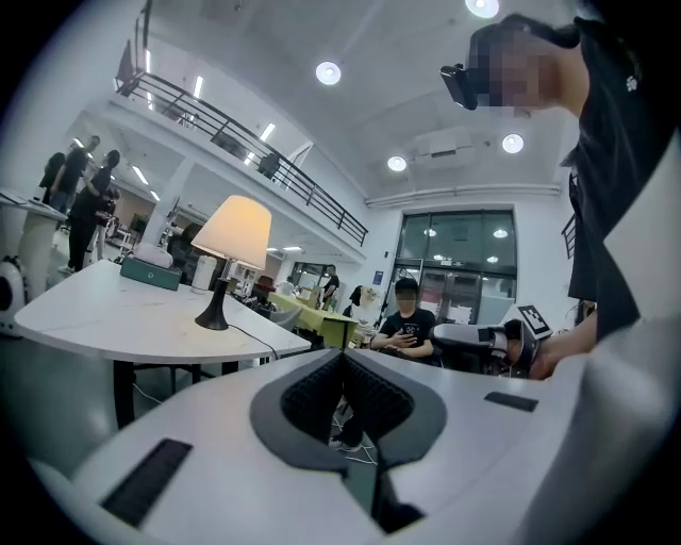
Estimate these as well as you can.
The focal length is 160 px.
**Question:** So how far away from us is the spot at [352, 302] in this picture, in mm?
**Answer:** about 4928mm

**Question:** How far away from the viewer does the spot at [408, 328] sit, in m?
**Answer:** about 1.182m

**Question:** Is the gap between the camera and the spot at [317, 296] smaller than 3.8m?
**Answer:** yes

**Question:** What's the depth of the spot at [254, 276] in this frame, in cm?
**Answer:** about 298.7cm

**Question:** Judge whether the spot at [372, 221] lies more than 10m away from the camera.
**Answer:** no

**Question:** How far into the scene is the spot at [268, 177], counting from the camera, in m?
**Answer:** about 3.045m

